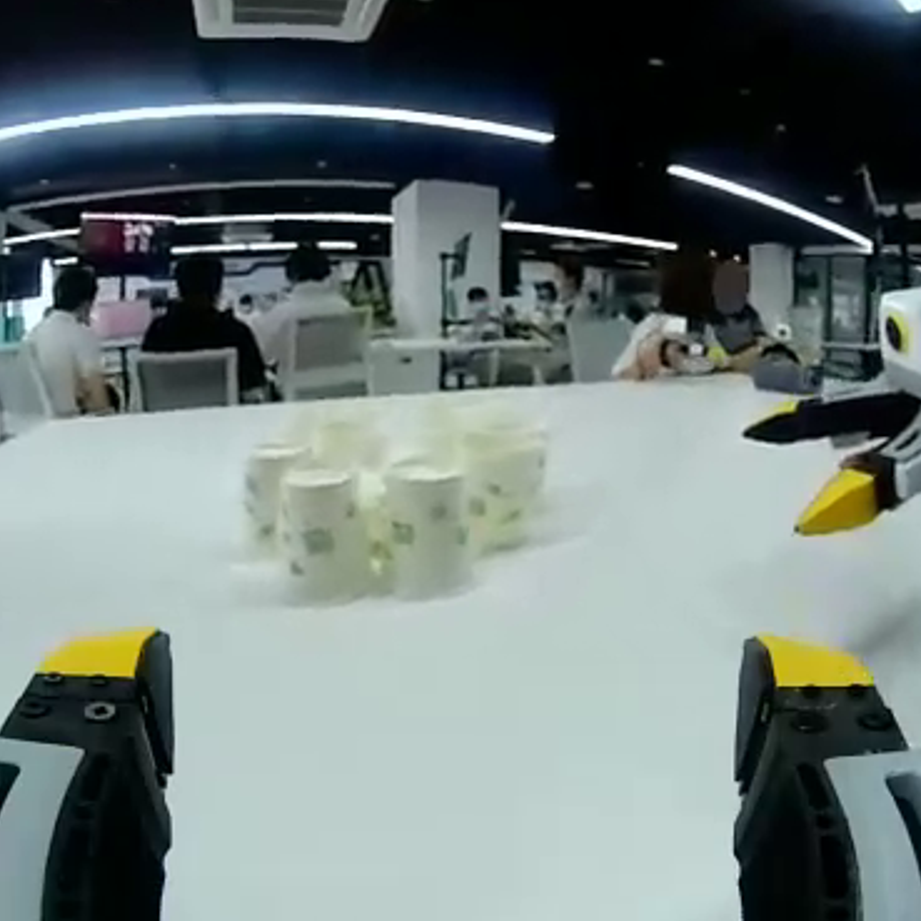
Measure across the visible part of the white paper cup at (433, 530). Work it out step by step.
True size ≈ 5.3 cm
Endpoints: (388, 530), (467, 530)
Apparent size = 467 - 388 = 79 px
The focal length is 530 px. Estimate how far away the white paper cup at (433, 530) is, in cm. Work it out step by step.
Depth = focal length * true size / apparent size = 530 * 5.3 / 79 = 35.6 cm
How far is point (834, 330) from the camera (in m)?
4.365
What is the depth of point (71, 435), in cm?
79.9
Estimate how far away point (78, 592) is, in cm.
29.7
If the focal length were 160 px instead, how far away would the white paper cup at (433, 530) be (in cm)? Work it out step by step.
Depth = focal length * true size / apparent size = 160 * 5.3 / 79 = 10.7 cm
